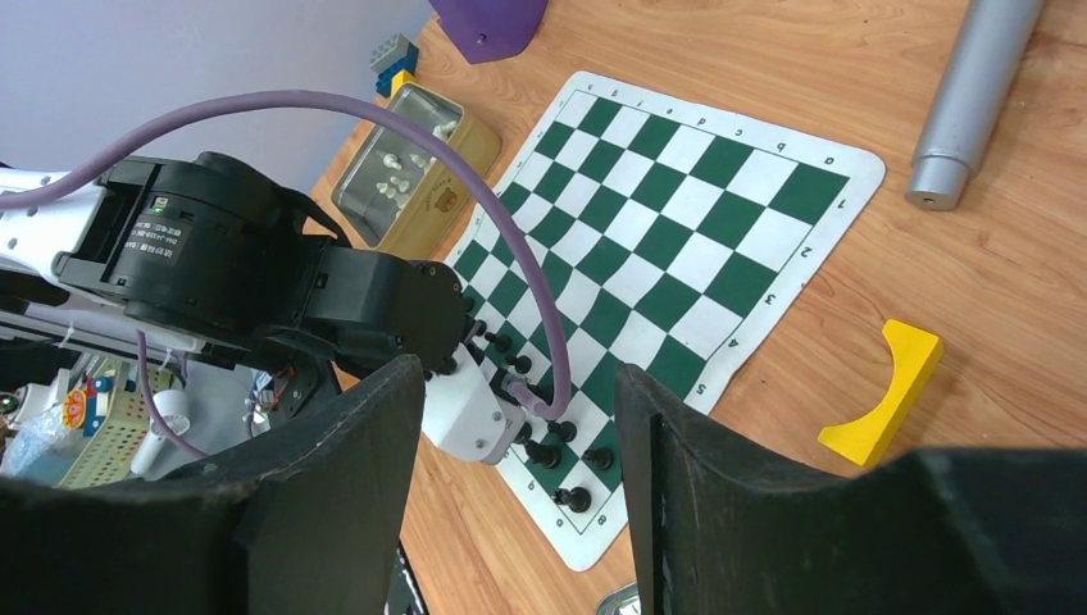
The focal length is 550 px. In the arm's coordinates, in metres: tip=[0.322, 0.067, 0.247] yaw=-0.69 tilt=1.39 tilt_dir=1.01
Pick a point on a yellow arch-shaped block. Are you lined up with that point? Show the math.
Yellow arch-shaped block: pixel (858, 438)
Spot straight below the gripper: (762, 485)
Error right in the image ~ 0.057 m
Error up in the image ~ 0.014 m
Image right, in the arm's axes = (cos(yaw), sin(yaw)) = (cos(-0.69), sin(-0.69)) = (0.771, -0.637)
Image up, in the arm's axes = (-sin(yaw), cos(yaw)) = (0.637, 0.771)
Move = error right * image right + error up * image up = 0.057 * (0.771, -0.637) + 0.014 * (0.637, 0.771) = (0.053, -0.026) m
Target = tip + move = (0.322, 0.067) + (0.053, -0.026) = (0.375, 0.041) m
Length of the move = sqrt(0.053**2 + (-0.026)**2) = 0.059 m
Lined up (within 0.02 m)? 0.059 >= 0.02, so no
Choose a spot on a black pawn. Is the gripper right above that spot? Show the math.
Black pawn: pixel (576, 499)
Spot straight below the gripper: (762, 485)
Error right in the image ~ -0.123 m
Error up in the image ~ 0.002 m
Image right, in the arm's axes = (cos(yaw), sin(yaw)) = (cos(-0.69), sin(-0.69)) = (0.771, -0.637)
Image up, in the arm's axes = (-sin(yaw), cos(yaw)) = (0.637, 0.771)
Move = error right * image right + error up * image up = -0.123 * (0.771, -0.637) + 0.002 * (0.637, 0.771) = (-0.094, 0.080) m
Target = tip + move = (0.322, 0.067) + (-0.094, 0.080) = (0.228, 0.147) m
Length of the move = sqrt((-0.094)**2 + 0.080**2) = 0.123 m
Lined up (within 0.02 m)? 0.123 >= 0.02, so no
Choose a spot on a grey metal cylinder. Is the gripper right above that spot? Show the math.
Grey metal cylinder: pixel (990, 35)
Spot straight below the gripper: (762, 485)
Error right in the image ~ 0.173 m
Error up in the image ~ 0.215 m
Image right, in the arm's axes = (cos(yaw), sin(yaw)) = (cos(-0.69), sin(-0.69)) = (0.771, -0.637)
Image up, in the arm's axes = (-sin(yaw), cos(yaw)) = (0.637, 0.771)
Move = error right * image right + error up * image up = 0.173 * (0.771, -0.637) + 0.215 * (0.637, 0.771) = (0.270, 0.056) m
Target = tip + move = (0.322, 0.067) + (0.270, 0.056) = (0.592, 0.123) m
Length of the move = sqrt(0.270**2 + 0.056**2) = 0.276 m
Lined up (within 0.02 m)? 0.276 >= 0.02, so no
